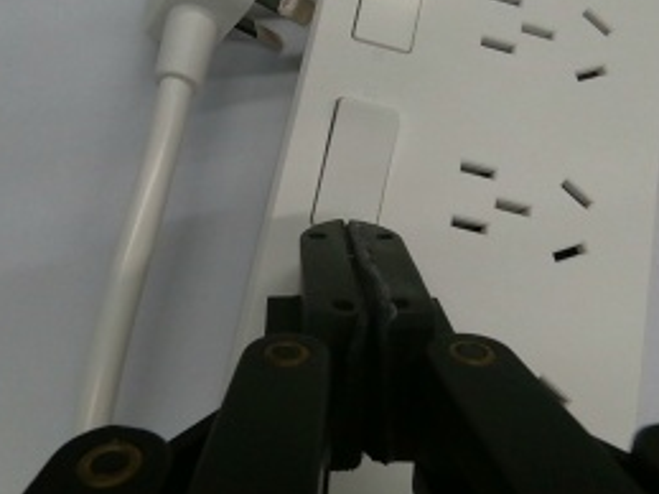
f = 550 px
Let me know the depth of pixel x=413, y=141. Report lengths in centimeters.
Approx. 12.2 cm
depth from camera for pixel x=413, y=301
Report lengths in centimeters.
Approx. 7.8 cm
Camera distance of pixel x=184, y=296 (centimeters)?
Approx. 13.1 cm
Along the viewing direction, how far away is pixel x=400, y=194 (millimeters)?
Approx. 119 mm
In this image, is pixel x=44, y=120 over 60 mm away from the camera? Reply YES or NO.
YES
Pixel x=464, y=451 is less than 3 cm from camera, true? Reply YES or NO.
NO
